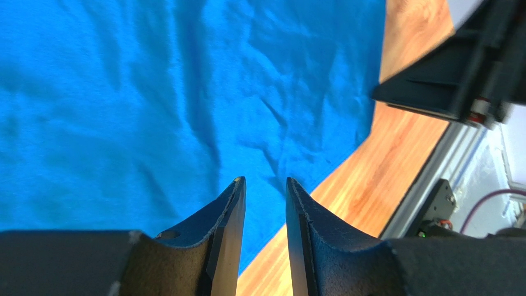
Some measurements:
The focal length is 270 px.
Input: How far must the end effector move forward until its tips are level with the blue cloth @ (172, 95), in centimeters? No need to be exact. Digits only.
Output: 7
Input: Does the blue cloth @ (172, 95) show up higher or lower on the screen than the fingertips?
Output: higher
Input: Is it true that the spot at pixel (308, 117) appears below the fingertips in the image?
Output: no
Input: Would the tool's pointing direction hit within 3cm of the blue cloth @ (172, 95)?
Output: no
